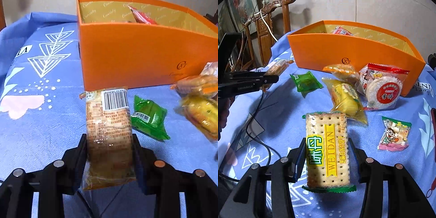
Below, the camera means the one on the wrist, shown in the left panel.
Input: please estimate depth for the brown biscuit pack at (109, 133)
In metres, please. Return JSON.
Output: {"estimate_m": 0.111}
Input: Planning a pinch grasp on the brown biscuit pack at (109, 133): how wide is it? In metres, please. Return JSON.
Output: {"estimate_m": 0.037}
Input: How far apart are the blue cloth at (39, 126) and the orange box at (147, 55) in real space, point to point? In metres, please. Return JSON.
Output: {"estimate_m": 0.182}
